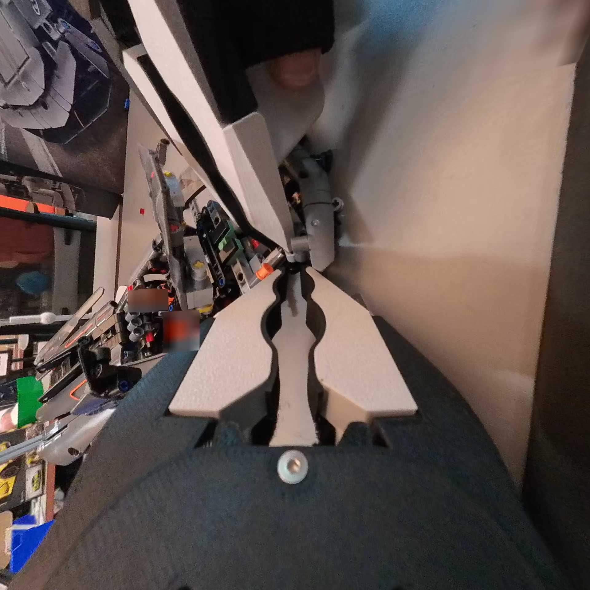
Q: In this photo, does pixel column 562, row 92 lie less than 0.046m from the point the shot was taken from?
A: No.
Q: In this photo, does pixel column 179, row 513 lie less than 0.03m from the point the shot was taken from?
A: No.
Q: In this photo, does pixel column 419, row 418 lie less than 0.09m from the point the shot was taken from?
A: Yes.
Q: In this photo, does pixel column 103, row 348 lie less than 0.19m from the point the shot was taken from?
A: Yes.
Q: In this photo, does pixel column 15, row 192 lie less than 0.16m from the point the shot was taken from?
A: No.
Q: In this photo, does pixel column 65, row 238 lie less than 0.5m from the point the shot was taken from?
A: No.
